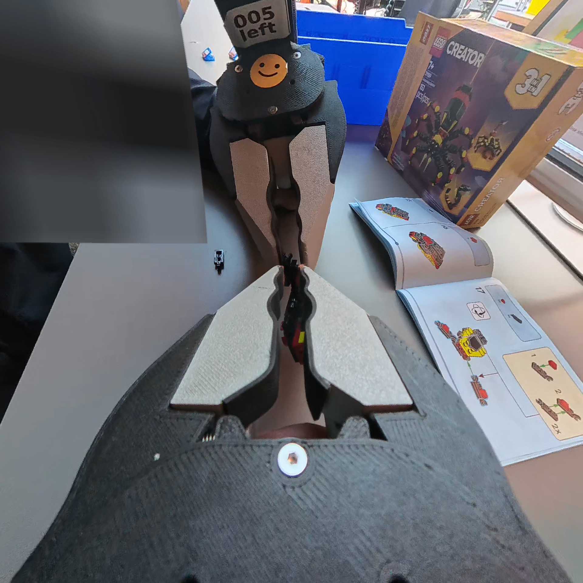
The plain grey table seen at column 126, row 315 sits 190mm from the camera.
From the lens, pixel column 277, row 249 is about 152mm away.
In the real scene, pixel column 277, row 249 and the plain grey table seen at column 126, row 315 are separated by 133mm, point to point.
